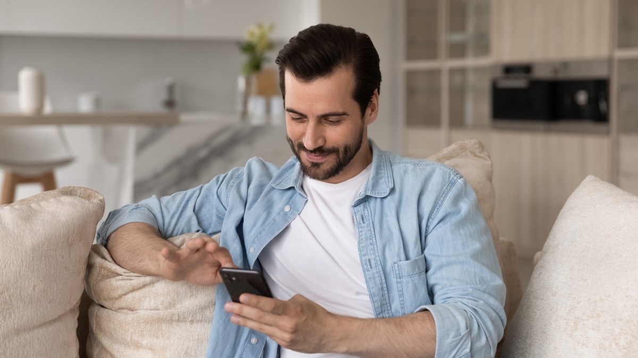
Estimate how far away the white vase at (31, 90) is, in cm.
354.5
